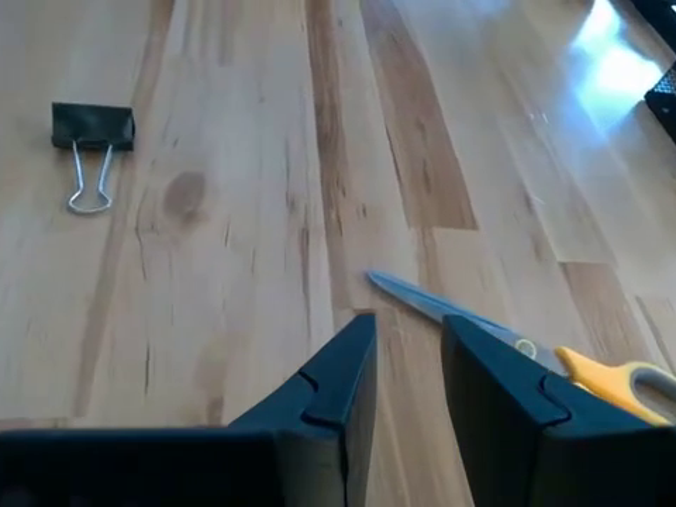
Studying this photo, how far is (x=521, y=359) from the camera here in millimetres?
77

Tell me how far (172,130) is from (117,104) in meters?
0.031

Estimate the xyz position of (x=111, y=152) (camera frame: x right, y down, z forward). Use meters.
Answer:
(-0.106, -0.048, 0.223)

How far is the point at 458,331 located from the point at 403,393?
4.00 inches

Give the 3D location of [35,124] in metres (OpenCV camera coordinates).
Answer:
(-0.142, -0.061, 0.225)

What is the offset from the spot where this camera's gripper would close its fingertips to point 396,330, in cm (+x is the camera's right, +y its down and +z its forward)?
(0.7, 1.5, 9.3)

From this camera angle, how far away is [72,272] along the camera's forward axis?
0.186 meters

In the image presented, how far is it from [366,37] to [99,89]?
0.187 meters

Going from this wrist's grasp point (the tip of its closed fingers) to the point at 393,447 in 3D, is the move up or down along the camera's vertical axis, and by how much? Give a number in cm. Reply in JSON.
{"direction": "down", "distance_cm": 5.5}

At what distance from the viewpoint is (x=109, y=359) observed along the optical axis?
17.0cm

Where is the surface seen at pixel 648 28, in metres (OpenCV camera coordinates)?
(0.349, -0.253, 0.485)

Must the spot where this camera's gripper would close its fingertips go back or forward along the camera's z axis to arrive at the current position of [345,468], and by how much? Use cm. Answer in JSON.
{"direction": "back", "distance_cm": 5.0}

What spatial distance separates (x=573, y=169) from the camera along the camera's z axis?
30.1cm

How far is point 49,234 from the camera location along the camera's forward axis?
0.635 feet

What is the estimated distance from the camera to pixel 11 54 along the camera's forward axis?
24.8 centimetres

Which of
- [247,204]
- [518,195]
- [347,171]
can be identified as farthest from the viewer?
[518,195]

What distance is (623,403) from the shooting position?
19.6cm

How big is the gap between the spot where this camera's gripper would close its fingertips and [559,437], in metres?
0.055

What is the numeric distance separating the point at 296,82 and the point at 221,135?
7.0 centimetres

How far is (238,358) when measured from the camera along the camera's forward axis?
18.0 cm

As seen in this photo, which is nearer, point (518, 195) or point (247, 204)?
point (247, 204)

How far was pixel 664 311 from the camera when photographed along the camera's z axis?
0.243 m

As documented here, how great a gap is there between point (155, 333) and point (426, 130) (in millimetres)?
200

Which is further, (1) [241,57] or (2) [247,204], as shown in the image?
(1) [241,57]

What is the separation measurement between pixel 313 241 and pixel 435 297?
0.209ft

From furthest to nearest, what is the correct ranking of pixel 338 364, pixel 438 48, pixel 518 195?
1. pixel 438 48
2. pixel 518 195
3. pixel 338 364
